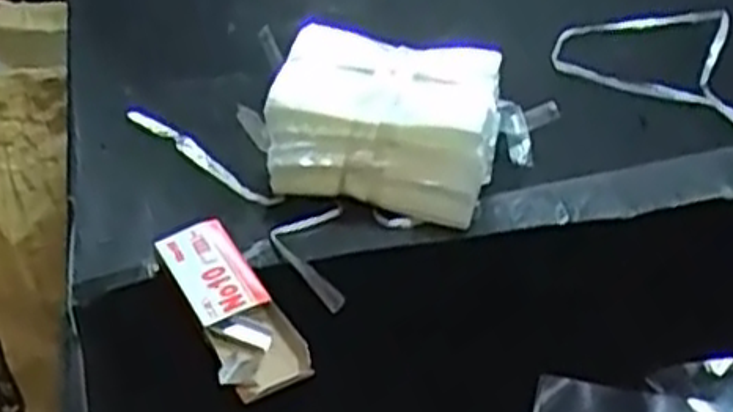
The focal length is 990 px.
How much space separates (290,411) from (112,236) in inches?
4.77

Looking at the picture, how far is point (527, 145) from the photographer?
452mm

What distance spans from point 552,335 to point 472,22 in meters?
0.225

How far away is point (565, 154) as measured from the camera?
45.8 centimetres

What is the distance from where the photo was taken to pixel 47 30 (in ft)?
3.208

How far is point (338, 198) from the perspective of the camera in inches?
17.32

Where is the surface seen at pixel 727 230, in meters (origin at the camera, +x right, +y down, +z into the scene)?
(0.152, 0.010, 0.424)

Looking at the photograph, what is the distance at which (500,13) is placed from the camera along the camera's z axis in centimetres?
55.2

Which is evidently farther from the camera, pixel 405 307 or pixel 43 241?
pixel 43 241

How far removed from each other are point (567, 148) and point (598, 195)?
28 millimetres

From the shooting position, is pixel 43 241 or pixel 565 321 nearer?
pixel 565 321

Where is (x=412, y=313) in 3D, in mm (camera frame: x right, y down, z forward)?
(18, 42, 383)

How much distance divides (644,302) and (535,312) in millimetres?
52

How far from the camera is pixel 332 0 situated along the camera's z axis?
575 mm

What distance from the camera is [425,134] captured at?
0.405 m

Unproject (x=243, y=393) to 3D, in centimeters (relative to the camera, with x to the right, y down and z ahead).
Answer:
(-4.5, 6.8, 35.7)

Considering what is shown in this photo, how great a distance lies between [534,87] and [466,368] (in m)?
0.163

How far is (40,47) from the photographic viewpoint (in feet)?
3.302

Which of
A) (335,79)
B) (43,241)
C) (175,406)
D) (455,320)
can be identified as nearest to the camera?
(175,406)

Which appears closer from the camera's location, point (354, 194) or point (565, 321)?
point (565, 321)

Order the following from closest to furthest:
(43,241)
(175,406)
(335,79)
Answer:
(175,406) < (335,79) < (43,241)

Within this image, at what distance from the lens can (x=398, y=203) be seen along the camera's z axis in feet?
1.409

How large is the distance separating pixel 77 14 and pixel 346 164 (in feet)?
0.698
